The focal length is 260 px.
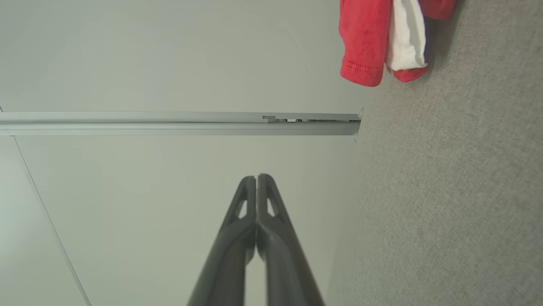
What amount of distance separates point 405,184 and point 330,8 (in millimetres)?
504

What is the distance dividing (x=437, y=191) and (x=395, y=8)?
0.139 m

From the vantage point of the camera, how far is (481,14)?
6.77 inches

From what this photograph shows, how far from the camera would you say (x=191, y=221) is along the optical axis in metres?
0.873

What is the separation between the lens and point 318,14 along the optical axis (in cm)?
61.3

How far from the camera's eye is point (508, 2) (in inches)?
6.02

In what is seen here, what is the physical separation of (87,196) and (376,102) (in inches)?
35.46

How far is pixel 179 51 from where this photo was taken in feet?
2.091

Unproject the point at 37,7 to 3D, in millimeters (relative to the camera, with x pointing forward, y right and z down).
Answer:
(567, -550, -343)

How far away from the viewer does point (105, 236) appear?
894 millimetres

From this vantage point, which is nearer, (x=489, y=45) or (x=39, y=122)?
(x=489, y=45)

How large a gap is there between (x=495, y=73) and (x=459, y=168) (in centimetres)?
6.2

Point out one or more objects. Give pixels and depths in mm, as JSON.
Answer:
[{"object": "garment", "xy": [381, 8], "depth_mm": 203}]

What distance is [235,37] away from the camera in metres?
0.629

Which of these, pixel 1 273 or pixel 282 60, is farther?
pixel 1 273

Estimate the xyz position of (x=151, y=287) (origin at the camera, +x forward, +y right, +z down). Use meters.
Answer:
(1.013, -0.484, 0.539)

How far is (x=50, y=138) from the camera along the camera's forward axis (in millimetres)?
723

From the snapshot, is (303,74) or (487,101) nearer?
(487,101)
